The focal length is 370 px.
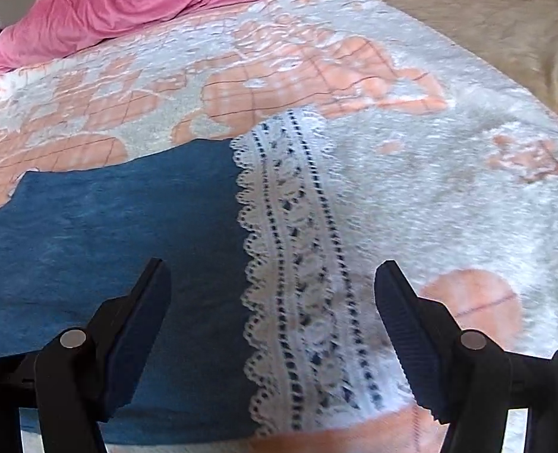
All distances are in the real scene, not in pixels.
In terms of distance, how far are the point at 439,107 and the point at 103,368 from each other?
0.977 ft

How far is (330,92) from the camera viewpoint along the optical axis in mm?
318

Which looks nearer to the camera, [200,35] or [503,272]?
[503,272]

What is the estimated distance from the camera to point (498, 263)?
0.162m

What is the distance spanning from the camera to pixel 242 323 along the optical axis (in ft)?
0.552

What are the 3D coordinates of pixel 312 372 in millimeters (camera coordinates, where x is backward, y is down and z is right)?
(-138, 59, 13)

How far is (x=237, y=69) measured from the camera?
405 mm

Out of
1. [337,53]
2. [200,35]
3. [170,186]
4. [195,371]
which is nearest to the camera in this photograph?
[195,371]

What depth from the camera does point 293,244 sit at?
0.617ft

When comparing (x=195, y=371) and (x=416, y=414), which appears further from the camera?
(x=195, y=371)

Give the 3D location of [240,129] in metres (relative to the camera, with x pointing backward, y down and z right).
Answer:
(-0.310, -0.085, -0.034)

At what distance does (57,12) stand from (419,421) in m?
1.003

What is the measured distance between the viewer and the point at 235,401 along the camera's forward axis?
14.2 centimetres

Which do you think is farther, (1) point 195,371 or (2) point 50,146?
(2) point 50,146

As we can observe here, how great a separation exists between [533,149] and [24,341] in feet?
1.200

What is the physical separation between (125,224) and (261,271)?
0.113 metres

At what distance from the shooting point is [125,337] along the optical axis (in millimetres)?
78

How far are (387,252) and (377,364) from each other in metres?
0.071

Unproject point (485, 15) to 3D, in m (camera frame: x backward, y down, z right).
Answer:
(-0.421, -0.309, 0.322)

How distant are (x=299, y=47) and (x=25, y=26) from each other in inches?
30.80

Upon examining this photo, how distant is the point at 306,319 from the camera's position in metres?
0.155

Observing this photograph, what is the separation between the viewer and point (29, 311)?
0.637 ft

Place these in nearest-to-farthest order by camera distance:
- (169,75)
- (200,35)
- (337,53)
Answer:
(337,53)
(169,75)
(200,35)
